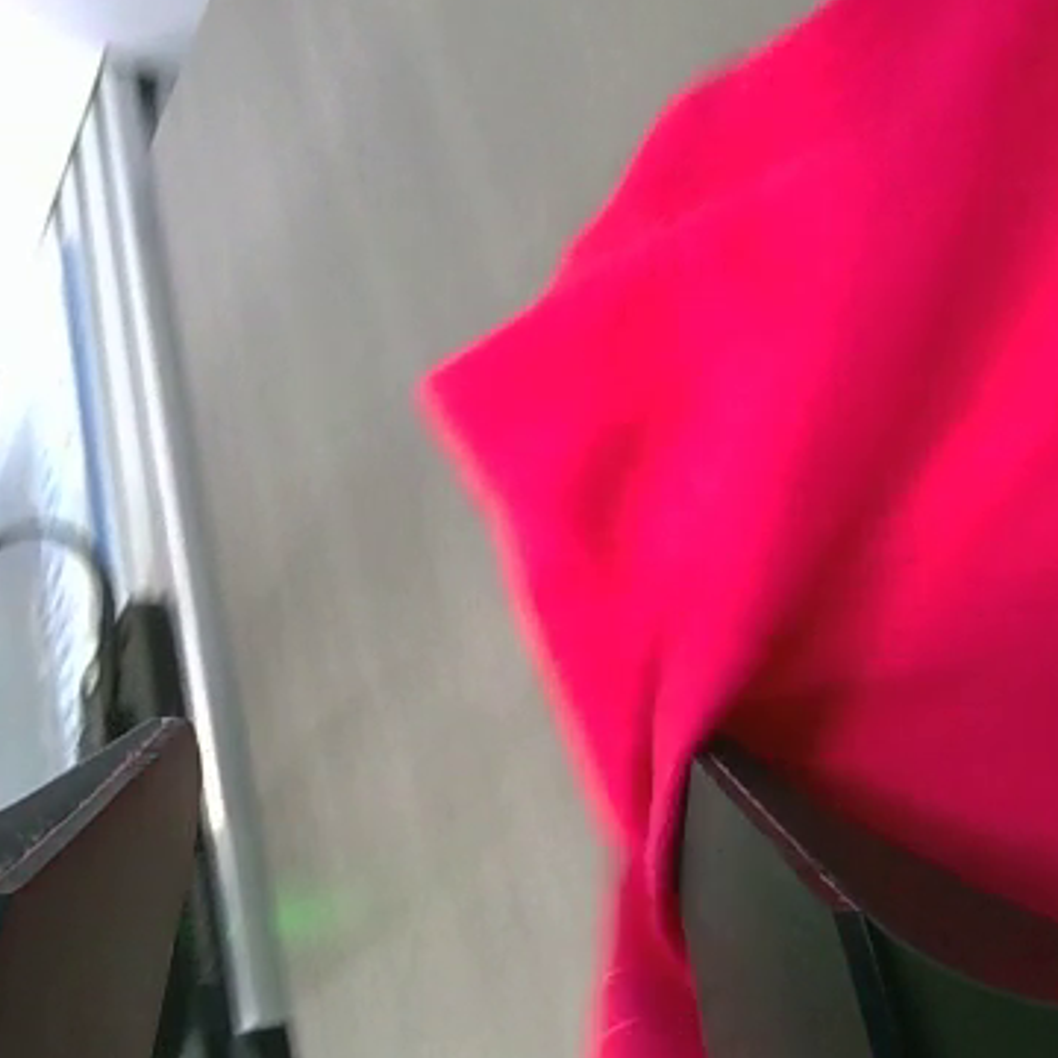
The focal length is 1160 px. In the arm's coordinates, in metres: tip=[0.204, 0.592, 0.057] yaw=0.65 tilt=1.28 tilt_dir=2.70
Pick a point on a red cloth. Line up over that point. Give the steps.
Red cloth: pixel (930, 442)
Going straight down, the gripper lands at: (623, 752)
Gap right in the image ≈ 0.058 m
Gap up in the image ≈ 0.031 m
Image right, in the arm's axes = (cos(yaw), sin(yaw)) = (cos(0.65), sin(0.65)) = (0.796, 0.605)
Image up, in the arm's axes = (-sin(yaw), cos(yaw)) = (-0.605, 0.796)
Move = gap right × image right + gap up × image up = 0.058 × (0.796, 0.605) + 0.031 × (-0.605, 0.796) = (0.027, 0.060) m
Goal = tip + move = (0.204, 0.592) + (0.027, 0.060) = (0.231, 0.652) m
Length of the move = √(0.027² + 0.060²) = 0.066 m
Lined up already (within 0.02 m)? 0.066 ≥ 0.02, so no
